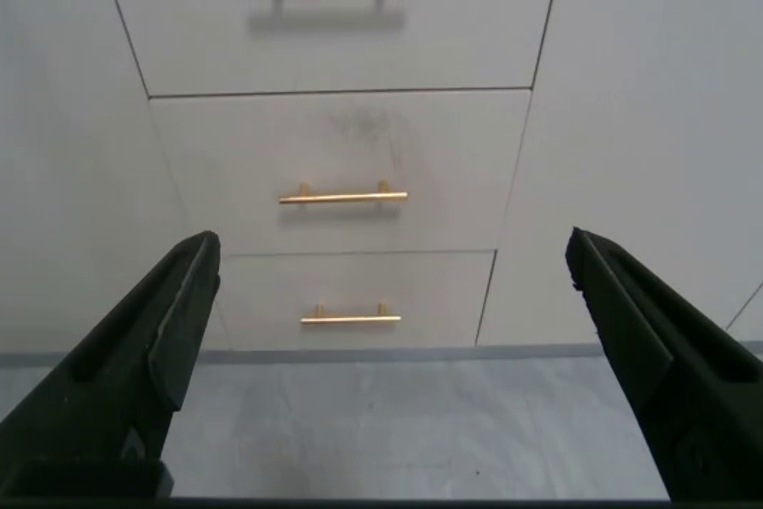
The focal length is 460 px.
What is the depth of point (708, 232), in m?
0.637
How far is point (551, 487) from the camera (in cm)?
69.7
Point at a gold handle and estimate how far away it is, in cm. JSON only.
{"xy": [385, 195], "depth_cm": 55.4}
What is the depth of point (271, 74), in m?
0.469
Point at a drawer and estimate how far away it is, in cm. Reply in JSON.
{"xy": [218, 47], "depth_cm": 44.9}
